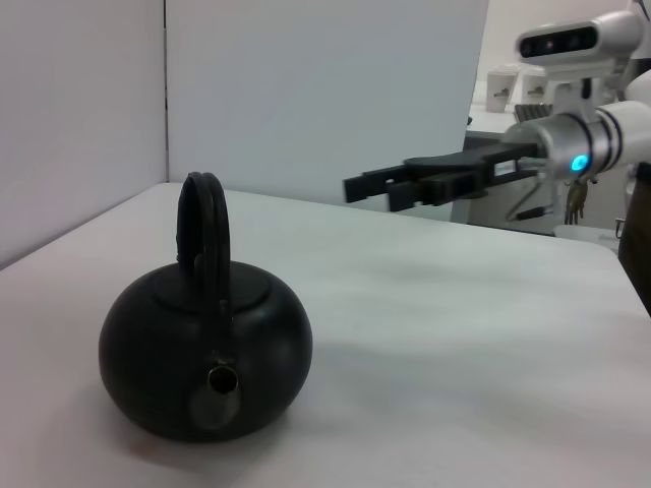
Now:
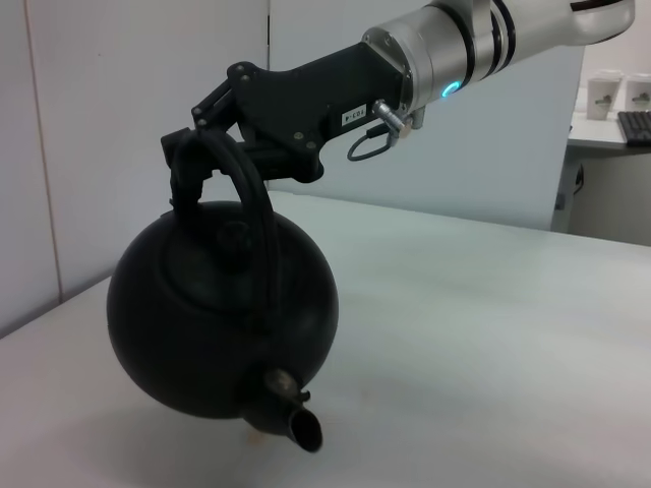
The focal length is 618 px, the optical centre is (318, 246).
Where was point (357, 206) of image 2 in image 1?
[263, 199]
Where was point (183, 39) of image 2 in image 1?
[67, 20]
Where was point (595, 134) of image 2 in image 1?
[493, 126]
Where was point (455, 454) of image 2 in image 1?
[358, 455]
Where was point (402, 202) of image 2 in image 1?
[309, 194]
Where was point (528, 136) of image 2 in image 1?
[430, 128]
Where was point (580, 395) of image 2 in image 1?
[480, 386]
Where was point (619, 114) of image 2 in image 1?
[516, 107]
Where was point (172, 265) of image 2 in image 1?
moved
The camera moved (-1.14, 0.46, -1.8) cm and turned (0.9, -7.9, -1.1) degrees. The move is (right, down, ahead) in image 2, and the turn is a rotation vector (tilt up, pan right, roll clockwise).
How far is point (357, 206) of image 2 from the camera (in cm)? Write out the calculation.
In image 1: (263, 199)
Lens distortion: small
Without the rotation = (263, 199) rotated by (-0.9, 7.9, 1.1) degrees = (349, 209)
Disparity in x = 349 - 357 = -8 px, too small to triangulate
Depth ≈ 84.8 cm
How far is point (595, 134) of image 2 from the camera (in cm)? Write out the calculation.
In image 1: (493, 126)
Lens distortion: small
Without the rotation = (493, 126) rotated by (-0.9, 7.9, 1.1) degrees = (591, 135)
Disparity in x = 591 - 595 = -4 px, too small to triangulate
Depth ≈ 168.5 cm
